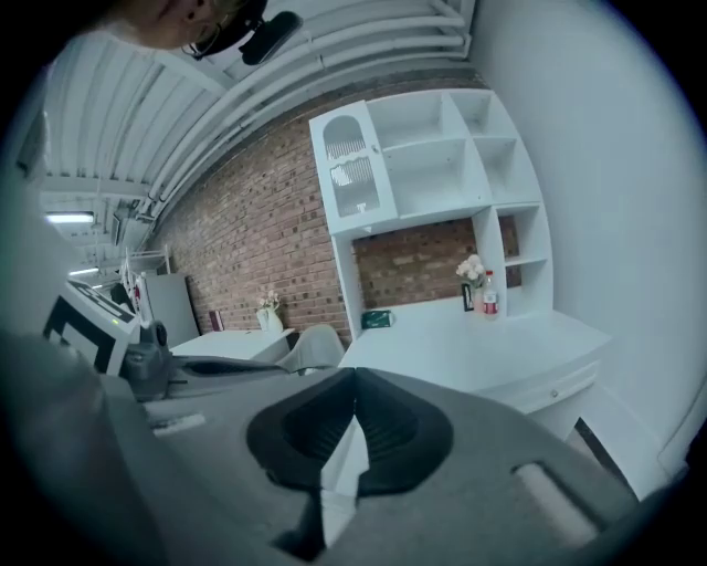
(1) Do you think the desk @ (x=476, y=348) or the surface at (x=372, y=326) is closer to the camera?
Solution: desk @ (x=476, y=348)
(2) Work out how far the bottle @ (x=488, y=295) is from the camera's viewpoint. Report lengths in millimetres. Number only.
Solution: 642
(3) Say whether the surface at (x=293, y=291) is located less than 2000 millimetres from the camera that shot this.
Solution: Yes
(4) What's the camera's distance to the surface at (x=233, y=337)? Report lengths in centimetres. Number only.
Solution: 124.9
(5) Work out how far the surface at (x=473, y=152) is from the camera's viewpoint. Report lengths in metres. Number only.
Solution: 0.541
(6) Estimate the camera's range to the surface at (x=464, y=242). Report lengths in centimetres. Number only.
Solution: 88.0
